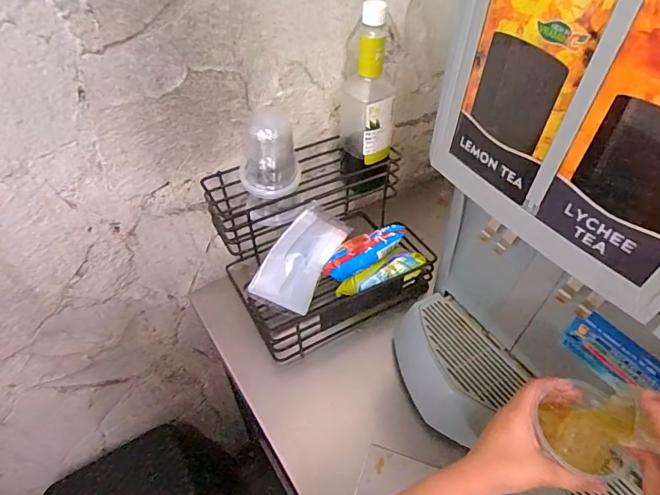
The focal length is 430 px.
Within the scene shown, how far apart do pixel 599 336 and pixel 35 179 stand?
2.261ft

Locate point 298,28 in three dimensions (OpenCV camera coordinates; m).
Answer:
(-0.043, -0.299, 0.605)

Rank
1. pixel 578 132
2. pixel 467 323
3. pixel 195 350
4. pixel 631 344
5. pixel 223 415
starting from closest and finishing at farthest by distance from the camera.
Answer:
1. pixel 578 132
2. pixel 631 344
3. pixel 467 323
4. pixel 195 350
5. pixel 223 415

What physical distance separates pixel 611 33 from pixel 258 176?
48.2 centimetres

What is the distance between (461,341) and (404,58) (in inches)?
18.26

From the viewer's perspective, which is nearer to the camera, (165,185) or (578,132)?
(578,132)

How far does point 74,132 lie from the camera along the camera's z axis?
0.540 meters

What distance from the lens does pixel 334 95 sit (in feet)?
2.325

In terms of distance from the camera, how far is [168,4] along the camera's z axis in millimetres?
503

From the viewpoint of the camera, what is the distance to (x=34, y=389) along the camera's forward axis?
0.725 m

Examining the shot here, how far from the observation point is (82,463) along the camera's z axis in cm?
91.1

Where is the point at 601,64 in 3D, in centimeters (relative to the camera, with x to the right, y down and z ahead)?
(16.8, -11.3, 27.0)

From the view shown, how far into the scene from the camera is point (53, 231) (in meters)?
0.587

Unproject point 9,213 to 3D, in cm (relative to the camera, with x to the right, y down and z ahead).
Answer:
(-40.1, -4.2, 54.6)

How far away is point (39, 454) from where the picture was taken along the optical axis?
83.8 centimetres

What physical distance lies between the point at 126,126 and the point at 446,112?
40.1 cm

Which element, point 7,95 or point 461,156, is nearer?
point 461,156

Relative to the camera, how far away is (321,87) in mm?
688

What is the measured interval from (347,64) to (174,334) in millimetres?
588

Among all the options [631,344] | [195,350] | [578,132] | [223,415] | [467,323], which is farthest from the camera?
[223,415]

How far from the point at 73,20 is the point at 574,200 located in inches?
20.44

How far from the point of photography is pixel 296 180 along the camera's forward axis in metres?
0.665

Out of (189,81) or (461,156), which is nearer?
(461,156)
